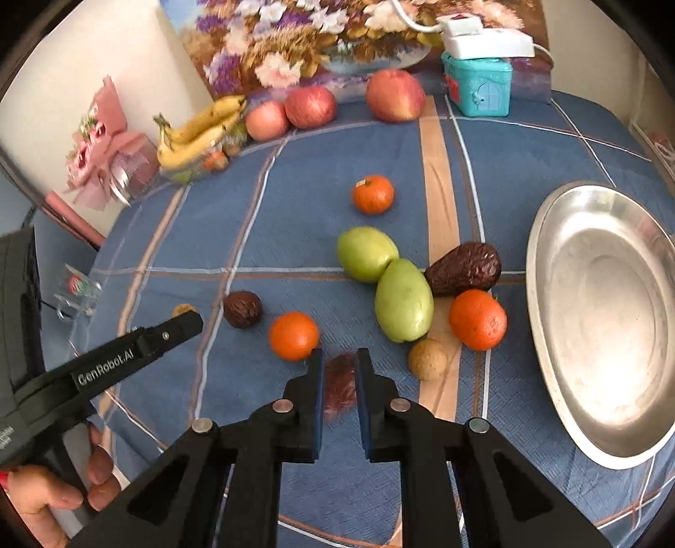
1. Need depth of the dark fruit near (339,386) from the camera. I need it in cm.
15 cm.
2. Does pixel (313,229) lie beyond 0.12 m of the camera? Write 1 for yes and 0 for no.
1
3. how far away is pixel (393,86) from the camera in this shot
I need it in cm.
24 cm.
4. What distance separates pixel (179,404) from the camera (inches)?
8 in.
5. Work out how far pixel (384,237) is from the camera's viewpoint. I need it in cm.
18 cm.
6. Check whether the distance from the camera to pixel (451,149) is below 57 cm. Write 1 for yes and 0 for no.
1
